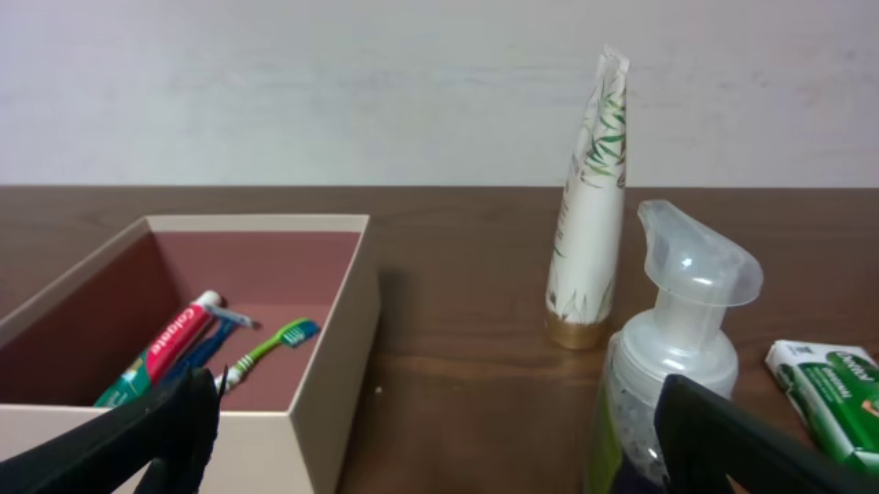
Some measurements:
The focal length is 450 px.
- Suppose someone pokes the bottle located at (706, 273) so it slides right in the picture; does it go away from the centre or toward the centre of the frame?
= away from the centre
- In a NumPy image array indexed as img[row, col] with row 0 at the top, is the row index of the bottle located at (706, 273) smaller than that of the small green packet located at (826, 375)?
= yes
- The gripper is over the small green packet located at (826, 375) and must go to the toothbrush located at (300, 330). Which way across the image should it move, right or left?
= left
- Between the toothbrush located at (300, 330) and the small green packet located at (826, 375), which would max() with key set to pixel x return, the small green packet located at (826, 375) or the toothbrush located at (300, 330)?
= the small green packet
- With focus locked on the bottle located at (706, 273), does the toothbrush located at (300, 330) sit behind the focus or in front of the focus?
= behind the focus
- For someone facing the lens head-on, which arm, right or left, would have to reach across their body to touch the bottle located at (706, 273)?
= right
